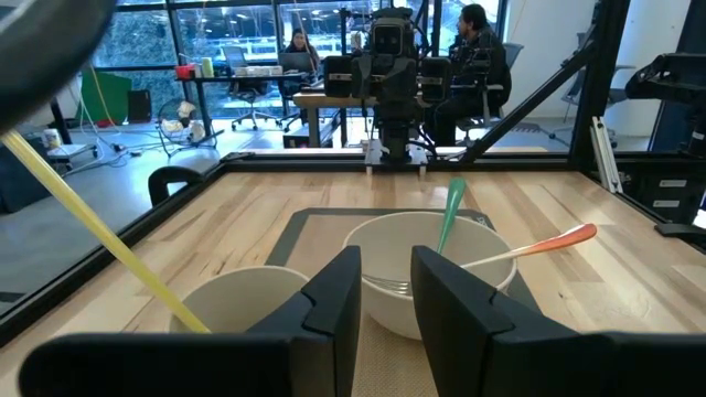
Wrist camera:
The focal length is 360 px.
Looking down the gripper's axis, the fingertips are behind the white paper cup at <238, 297> by 0.100 m.
Laterally, the white paper cup at <238, 297> lies away from the gripper tips by 0.086 m to the left.
